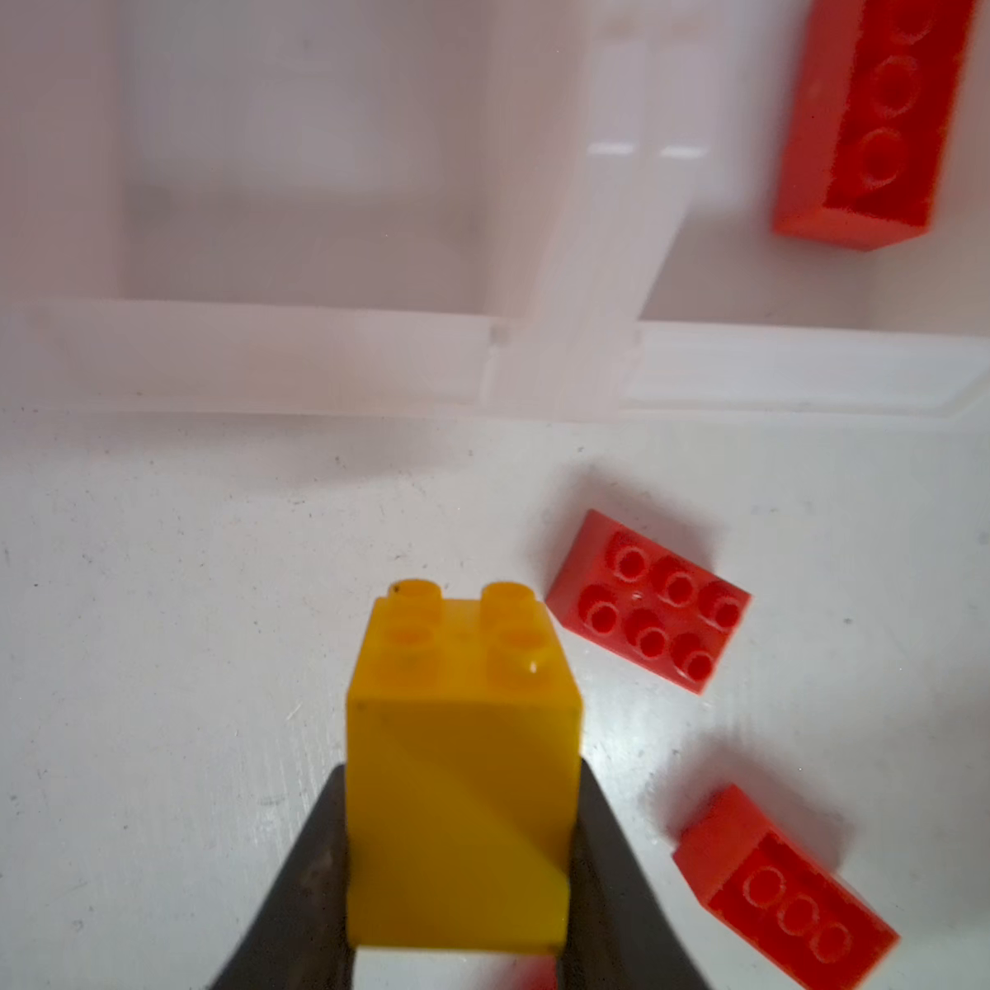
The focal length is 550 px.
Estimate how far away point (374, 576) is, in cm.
16.7
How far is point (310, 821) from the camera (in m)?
0.073
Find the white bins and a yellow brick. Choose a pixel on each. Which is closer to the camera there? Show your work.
White bins: pixel (799, 369), depth ≈ 12.6 cm
Yellow brick: pixel (460, 771), depth ≈ 7.2 cm
Compare the depths: 7.2 < 12.6
Answer: yellow brick
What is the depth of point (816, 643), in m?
0.184
